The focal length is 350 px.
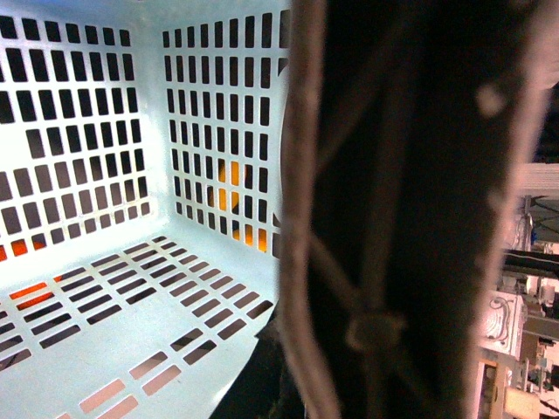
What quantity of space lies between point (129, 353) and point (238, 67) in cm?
21.1

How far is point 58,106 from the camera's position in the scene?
25.3 cm

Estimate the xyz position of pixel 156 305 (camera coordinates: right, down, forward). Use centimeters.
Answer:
(-9.3, 7.0, 26.4)

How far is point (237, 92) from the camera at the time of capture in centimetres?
25.9

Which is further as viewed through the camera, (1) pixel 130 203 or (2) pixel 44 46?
(1) pixel 130 203

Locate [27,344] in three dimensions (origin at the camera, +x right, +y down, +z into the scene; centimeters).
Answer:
(-16.7, 8.6, 22.9)

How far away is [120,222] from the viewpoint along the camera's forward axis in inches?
12.70

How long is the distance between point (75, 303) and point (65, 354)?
4.6cm

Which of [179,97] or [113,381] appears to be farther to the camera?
[179,97]

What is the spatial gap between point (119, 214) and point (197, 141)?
0.10m

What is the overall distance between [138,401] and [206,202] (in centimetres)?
16.6

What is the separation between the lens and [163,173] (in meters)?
0.33

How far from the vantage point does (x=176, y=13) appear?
25.8 centimetres

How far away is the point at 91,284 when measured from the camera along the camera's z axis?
279 mm

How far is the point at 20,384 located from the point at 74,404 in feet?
0.13

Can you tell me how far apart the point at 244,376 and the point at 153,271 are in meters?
0.24

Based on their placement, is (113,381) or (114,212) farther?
(114,212)

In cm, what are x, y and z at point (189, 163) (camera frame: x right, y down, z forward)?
(-8.0, -4.5, 31.1)

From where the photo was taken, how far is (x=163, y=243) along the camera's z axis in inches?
12.99

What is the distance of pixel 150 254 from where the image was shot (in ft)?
1.03

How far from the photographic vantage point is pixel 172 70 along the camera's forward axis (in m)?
0.29
